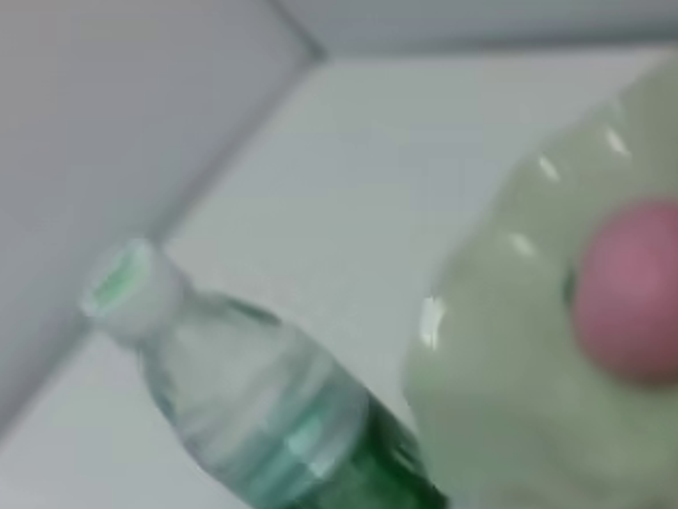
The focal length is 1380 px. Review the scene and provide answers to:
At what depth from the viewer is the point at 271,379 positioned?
0.459m

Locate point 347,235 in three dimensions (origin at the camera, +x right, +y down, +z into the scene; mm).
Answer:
(4, -11, 760)

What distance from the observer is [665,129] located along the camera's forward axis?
1.808 feet

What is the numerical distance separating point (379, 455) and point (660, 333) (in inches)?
4.19

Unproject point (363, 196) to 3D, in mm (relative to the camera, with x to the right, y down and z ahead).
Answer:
(13, -32, 778)

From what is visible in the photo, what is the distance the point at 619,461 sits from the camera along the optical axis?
19.50 inches

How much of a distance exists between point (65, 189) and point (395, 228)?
0.268m

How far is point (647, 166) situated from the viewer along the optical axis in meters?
0.556

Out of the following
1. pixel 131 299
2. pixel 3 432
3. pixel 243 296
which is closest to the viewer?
pixel 131 299

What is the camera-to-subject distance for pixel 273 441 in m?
0.460

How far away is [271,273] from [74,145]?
18.7cm

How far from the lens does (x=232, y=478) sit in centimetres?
46.8

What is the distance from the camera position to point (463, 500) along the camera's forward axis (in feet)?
1.661

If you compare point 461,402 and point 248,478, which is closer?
point 248,478

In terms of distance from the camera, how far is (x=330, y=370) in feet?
1.557

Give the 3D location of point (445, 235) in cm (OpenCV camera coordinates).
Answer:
(5.3, -1.0, 69.2)

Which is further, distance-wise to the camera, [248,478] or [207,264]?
[207,264]

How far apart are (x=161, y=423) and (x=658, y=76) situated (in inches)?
13.37

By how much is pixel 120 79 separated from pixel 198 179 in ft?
0.282

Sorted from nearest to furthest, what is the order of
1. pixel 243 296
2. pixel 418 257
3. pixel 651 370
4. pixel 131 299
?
pixel 131 299 < pixel 651 370 < pixel 418 257 < pixel 243 296

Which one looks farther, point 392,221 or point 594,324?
point 392,221

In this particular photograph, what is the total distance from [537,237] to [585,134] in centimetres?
4.5

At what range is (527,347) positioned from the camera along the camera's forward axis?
548 mm
